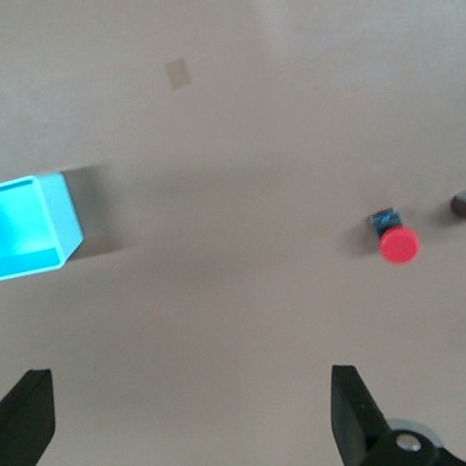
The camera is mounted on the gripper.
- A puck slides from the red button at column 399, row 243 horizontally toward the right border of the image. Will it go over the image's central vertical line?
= no
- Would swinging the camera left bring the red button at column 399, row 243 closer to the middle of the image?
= no
